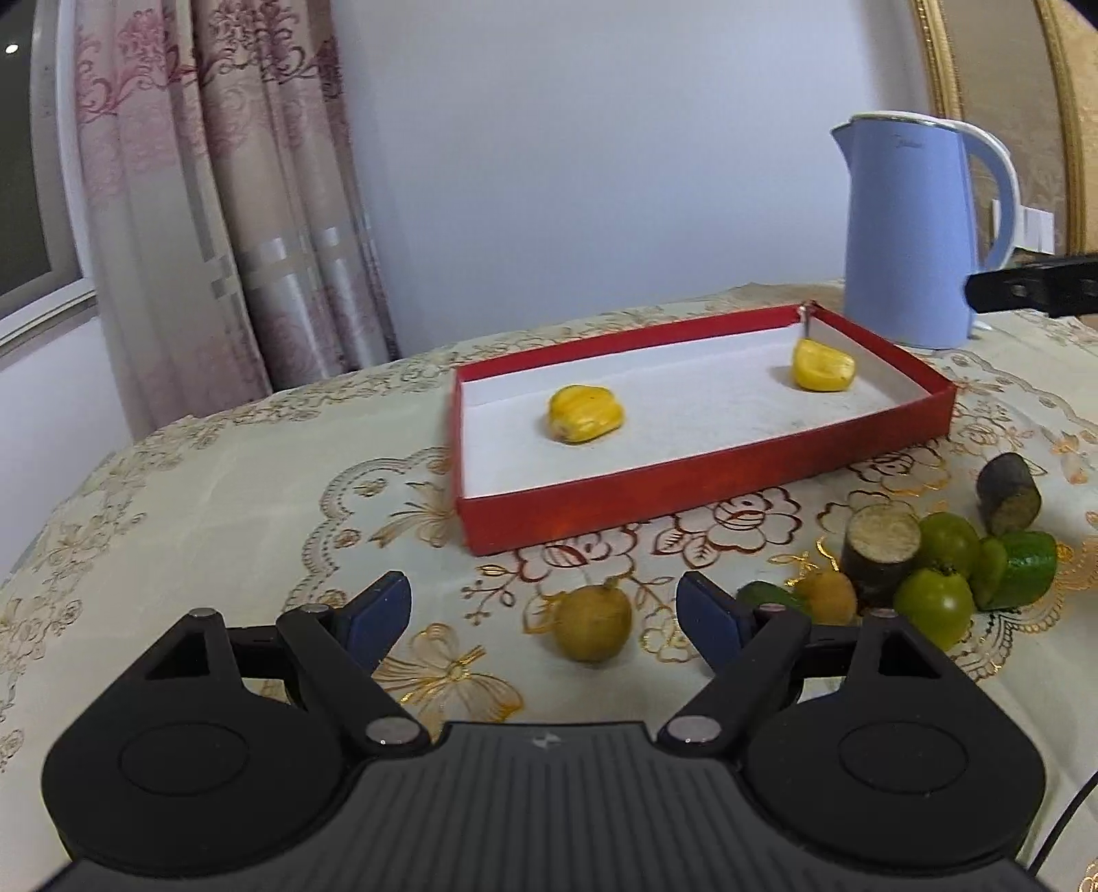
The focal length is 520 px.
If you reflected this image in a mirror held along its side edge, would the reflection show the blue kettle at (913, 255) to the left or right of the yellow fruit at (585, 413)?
left
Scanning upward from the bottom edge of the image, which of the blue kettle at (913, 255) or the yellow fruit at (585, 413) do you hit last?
the blue kettle
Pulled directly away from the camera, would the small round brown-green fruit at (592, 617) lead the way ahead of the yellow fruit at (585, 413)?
no
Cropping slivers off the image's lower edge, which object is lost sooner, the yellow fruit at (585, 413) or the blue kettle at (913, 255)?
the yellow fruit
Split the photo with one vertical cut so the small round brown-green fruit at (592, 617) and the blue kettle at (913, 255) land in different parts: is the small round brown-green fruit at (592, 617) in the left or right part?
left
